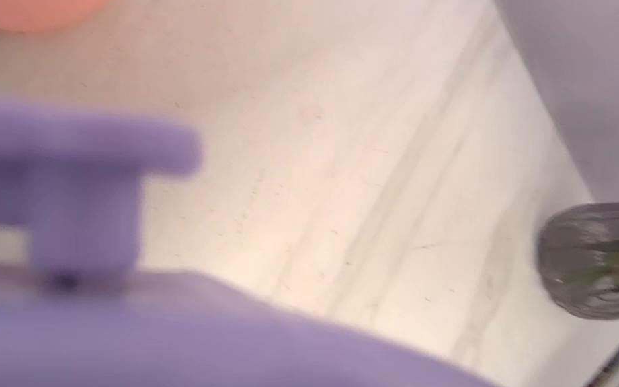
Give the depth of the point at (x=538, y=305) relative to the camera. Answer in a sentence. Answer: The point at (x=538, y=305) is at a depth of 48.5 cm.
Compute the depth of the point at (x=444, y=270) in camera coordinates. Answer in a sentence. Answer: The depth of the point at (x=444, y=270) is 43.5 cm.
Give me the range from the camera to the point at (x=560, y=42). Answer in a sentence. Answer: The range from the camera to the point at (x=560, y=42) is 59.9 cm.
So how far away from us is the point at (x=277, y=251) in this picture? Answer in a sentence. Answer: In this image, the depth of the point at (x=277, y=251) is roughly 35.8 cm.
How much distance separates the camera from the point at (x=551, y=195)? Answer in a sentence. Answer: The camera depth at the point at (x=551, y=195) is 52.4 cm.
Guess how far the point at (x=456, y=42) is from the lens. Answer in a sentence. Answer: Looking through the camera, the point at (x=456, y=42) is about 50.0 cm away.
